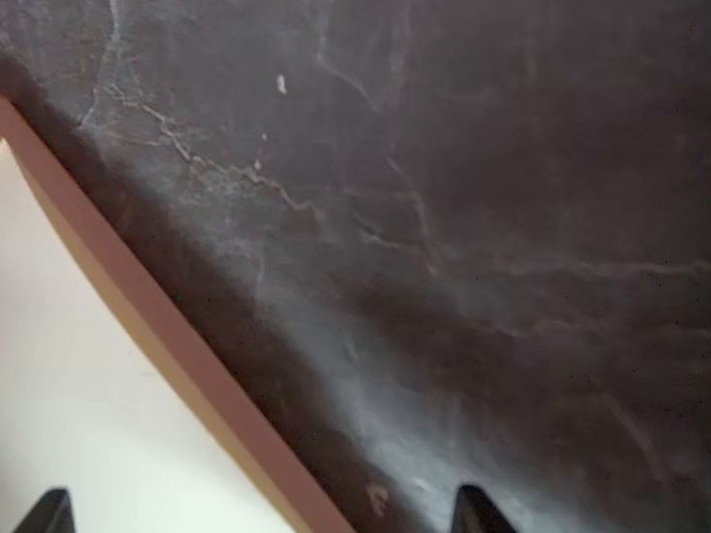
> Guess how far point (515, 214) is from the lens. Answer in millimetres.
126 millimetres
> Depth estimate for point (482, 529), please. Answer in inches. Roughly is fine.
4 inches
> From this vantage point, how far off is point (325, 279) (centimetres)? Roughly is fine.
14 centimetres
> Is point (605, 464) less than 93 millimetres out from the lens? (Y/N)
N
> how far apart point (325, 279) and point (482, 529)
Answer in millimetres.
57 millimetres
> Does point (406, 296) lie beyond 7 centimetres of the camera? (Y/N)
Y
